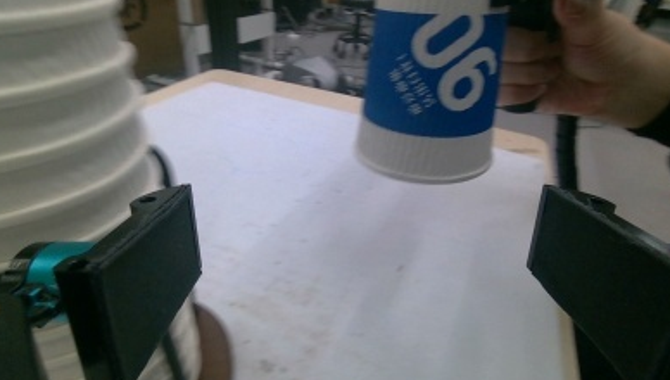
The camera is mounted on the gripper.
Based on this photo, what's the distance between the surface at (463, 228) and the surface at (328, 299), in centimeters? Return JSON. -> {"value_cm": 14.9}
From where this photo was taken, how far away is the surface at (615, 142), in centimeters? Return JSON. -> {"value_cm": 217.3}
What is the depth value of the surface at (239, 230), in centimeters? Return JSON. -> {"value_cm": 31.3}
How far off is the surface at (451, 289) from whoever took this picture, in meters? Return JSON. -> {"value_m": 0.276}
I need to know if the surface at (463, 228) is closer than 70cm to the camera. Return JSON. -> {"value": true}
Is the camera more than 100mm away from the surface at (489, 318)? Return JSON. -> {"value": true}
